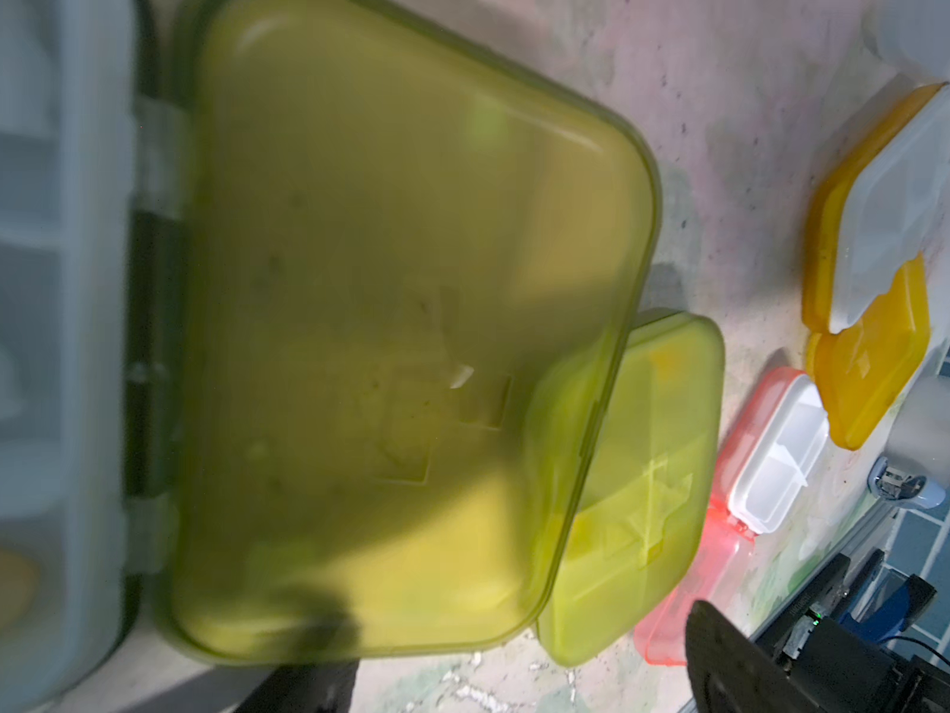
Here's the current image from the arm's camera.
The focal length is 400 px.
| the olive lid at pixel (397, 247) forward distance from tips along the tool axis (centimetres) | 1.5 |
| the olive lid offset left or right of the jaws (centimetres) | left 2.3 |
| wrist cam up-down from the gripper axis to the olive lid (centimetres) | up 7.5 |
